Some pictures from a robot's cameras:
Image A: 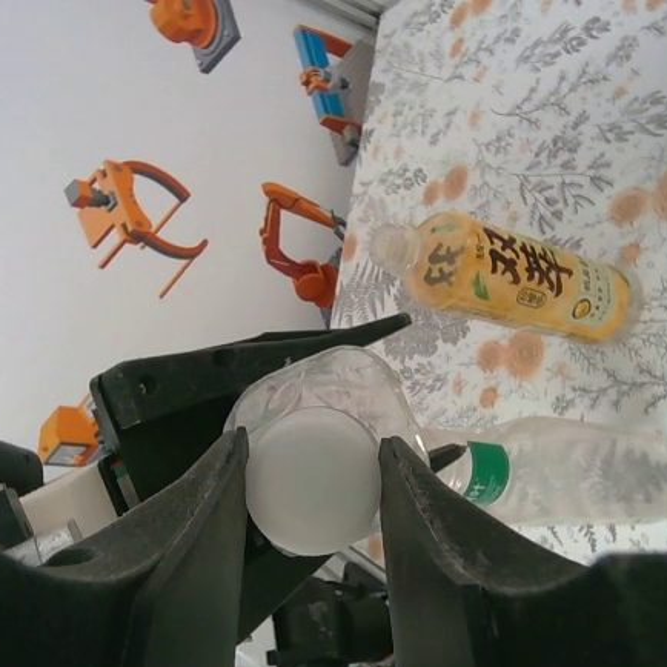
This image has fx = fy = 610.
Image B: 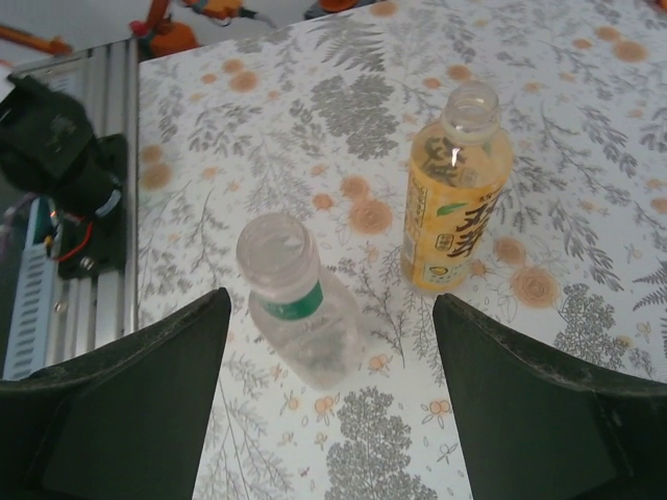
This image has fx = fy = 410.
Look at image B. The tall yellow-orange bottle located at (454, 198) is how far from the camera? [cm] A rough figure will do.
25
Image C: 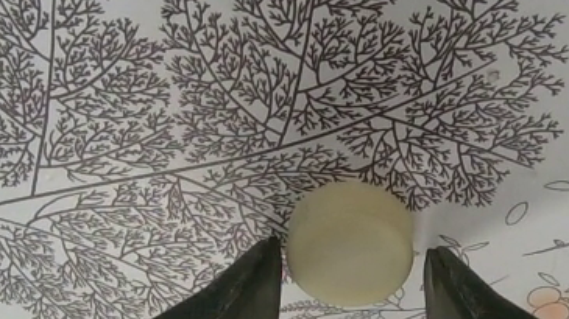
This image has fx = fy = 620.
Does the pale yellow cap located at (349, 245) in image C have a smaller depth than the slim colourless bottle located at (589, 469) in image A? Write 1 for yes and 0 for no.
1
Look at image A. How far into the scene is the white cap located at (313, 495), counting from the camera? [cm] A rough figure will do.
14
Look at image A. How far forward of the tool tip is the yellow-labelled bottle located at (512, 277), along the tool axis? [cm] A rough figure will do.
20
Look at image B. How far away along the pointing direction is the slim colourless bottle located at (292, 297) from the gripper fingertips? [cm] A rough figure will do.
3
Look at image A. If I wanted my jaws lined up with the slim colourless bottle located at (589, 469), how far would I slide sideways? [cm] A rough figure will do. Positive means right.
17
